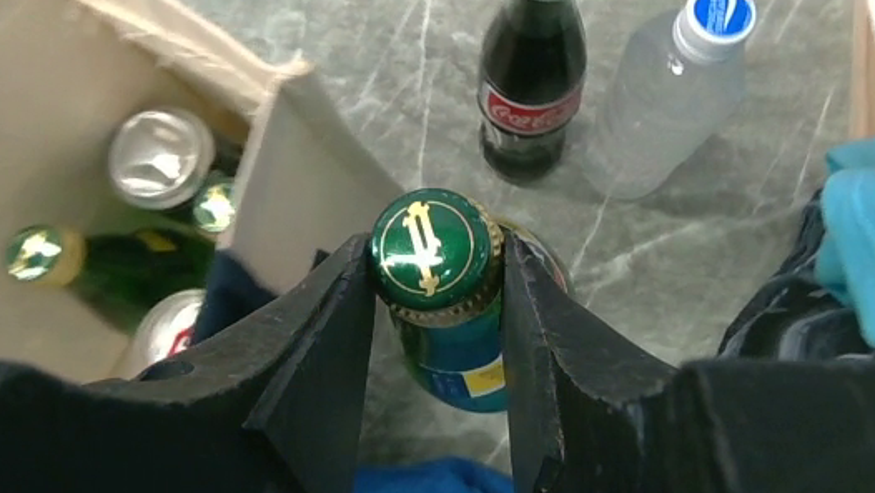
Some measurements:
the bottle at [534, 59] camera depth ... 30.4 centimetres
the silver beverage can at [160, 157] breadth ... 5.6 centimetres
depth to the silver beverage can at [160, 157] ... 33.0 centimetres
